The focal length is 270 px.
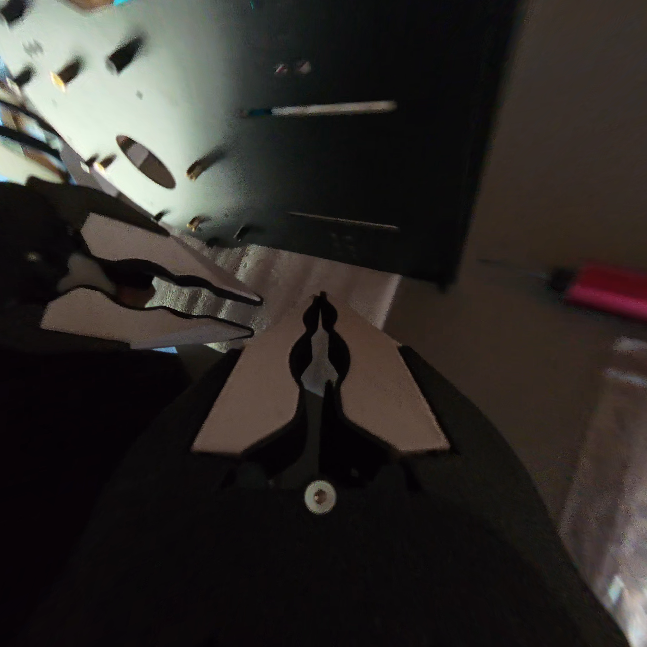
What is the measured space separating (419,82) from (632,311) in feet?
0.400

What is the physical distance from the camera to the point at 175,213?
0.231 m

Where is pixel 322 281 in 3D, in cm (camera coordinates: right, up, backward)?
(-0.1, 3.0, -19.0)

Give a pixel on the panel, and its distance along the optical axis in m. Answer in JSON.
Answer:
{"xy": [350, 168], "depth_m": 0.118}

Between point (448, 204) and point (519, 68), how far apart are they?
0.150 metres

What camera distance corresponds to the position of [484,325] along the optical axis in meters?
0.143

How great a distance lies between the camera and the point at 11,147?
11.307 ft

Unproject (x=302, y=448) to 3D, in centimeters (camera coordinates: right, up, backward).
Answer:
(-0.6, -3.6, -7.7)

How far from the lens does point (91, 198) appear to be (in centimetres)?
15.0

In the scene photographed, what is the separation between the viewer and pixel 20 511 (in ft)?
0.489

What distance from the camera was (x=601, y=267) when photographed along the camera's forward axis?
0.114 meters

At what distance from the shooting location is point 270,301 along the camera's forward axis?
0.204 metres

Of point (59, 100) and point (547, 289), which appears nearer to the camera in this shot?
point (547, 289)

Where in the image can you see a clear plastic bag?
[612, 455]

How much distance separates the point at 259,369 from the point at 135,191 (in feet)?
0.769

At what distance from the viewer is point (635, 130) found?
0.138 metres

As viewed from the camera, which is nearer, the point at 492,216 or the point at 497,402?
the point at 497,402

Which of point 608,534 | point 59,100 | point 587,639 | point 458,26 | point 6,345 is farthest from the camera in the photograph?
point 59,100

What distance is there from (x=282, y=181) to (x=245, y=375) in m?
0.109
